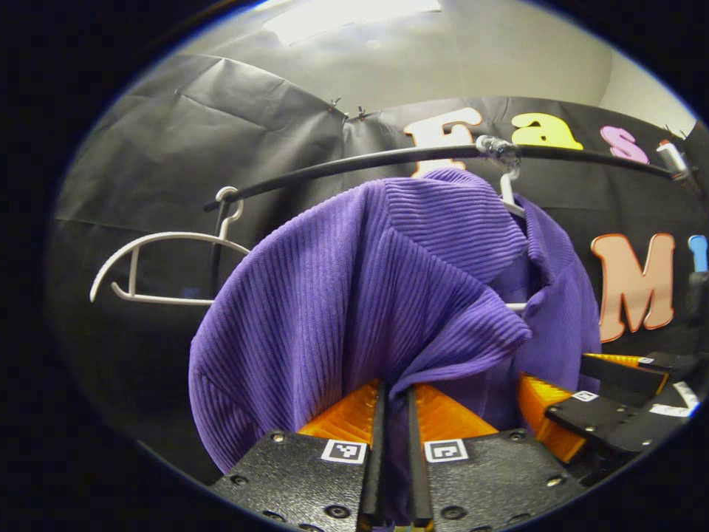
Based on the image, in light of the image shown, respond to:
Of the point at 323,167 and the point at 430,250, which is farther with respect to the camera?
the point at 323,167

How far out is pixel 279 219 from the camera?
1.827ft

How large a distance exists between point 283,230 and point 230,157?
0.507m

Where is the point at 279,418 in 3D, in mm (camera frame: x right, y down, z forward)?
(-44, 89, 96)

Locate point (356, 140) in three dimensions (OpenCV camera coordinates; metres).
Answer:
(-0.014, -0.549, 0.794)

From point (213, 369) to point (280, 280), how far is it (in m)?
0.065

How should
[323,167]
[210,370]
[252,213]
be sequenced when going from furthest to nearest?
[252,213]
[323,167]
[210,370]

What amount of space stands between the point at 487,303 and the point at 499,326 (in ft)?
0.050

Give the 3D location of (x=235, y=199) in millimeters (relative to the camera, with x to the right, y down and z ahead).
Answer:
(-180, -109, 307)

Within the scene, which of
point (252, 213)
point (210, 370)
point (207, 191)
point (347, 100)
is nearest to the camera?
point (210, 370)

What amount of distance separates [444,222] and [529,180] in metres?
0.564

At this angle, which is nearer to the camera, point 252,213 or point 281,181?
point 281,181

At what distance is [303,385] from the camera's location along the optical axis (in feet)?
0.307

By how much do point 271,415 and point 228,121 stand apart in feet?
2.171

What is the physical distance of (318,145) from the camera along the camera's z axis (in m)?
0.666

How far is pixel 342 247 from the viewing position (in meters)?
0.108

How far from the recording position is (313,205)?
631 millimetres

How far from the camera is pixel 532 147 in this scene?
0.157 m

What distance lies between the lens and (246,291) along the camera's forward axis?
10.5 cm

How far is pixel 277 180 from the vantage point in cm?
27.0

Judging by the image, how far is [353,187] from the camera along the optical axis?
70.5 cm

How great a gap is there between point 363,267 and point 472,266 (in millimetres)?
57

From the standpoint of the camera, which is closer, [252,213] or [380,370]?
[380,370]
